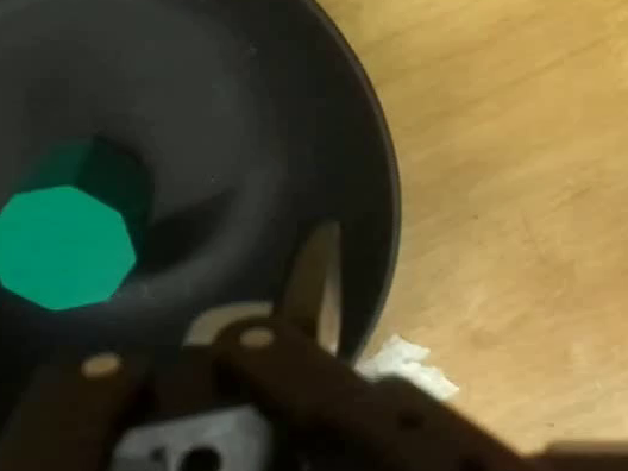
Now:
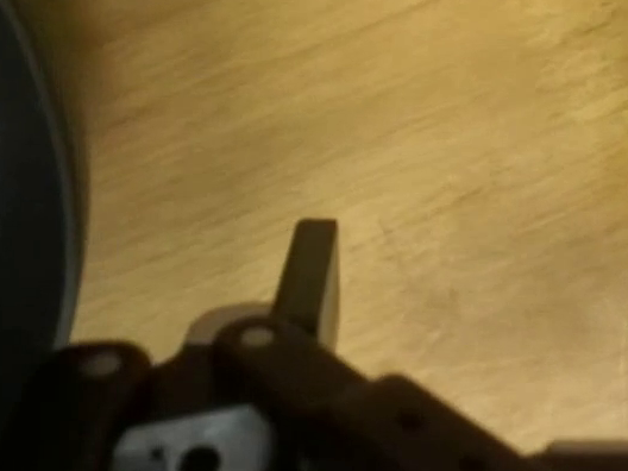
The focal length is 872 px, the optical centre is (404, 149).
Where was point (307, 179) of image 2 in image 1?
[471, 189]
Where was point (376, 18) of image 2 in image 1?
[520, 76]
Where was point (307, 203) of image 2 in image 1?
[470, 206]
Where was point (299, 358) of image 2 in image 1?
on the gripper
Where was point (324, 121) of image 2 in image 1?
[484, 148]
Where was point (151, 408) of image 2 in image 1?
on the gripper
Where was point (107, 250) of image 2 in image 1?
hidden
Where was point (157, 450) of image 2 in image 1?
on the gripper
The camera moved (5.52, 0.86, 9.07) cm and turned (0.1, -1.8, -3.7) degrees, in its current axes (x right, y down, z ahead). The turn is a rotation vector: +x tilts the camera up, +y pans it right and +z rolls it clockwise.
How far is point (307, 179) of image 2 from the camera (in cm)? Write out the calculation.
Match in image 1: (471, 189)
Lens distortion: small
Without the rotation = (471, 189) rotated by (-0.1, 1.8, 3.7) degrees = (496, 196)
Disparity in x = 496 - 307 = 189 px
Pixels from centre = 496 - 404 = 92 px
Depth = (focal length × move right - pixels from centre × move ahead) / disparity = (872 × 5.52 - 92 × 9.07) / 189 = (4813.44 - 834.44) / 189 = 3979 / 189 = 21.1 cm
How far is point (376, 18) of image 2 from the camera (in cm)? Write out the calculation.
Match in image 1: (520, 76)
Lens distortion: small
Without the rotation = (520, 76) rotated by (-0.1, 1.8, 3.7) degrees = (552, 86)
Disparity in x = 552 - 376 = 176 px
Pixels from centre = 552 - 404 = 148 px
Depth = (focal length × move right - pixels from centre × move ahead) / disparity = (872 × 5.52 - 148 × 9.07) / 176 = (4813.44 - 1342.36) / 176 = 3471.08 / 176 = 19.7 cm
